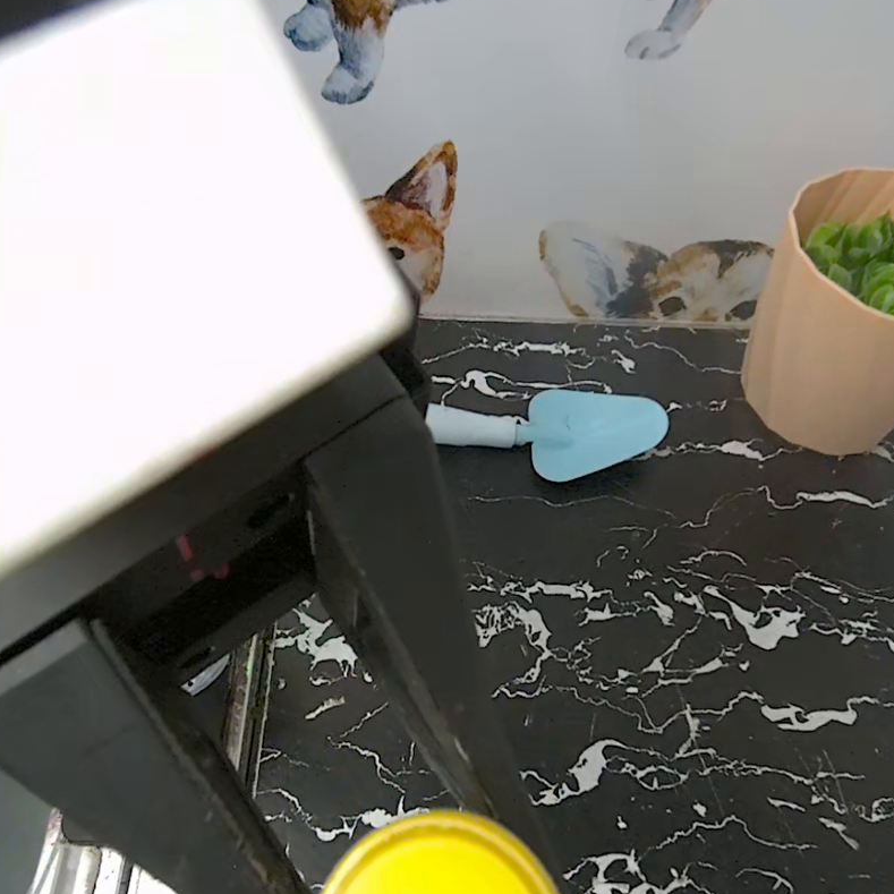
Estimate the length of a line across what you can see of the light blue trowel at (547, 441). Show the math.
Real span ≈ 6.0 cm
Endpoints: (547, 391), (547, 478)
Span in pixels = 478 − 391 = 87 px
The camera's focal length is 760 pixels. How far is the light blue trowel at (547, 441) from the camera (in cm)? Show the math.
Depth = focal length × real span ÷ span in pixels = 760 × 6.0 ÷ 87 = 52.4 cm
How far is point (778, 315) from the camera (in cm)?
45.9
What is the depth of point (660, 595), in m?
0.453
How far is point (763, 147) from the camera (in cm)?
51.2
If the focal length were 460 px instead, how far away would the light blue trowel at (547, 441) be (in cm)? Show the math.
Depth = focal length × real span ÷ span in pixels = 460 × 6.0 ÷ 87 = 31.7 cm
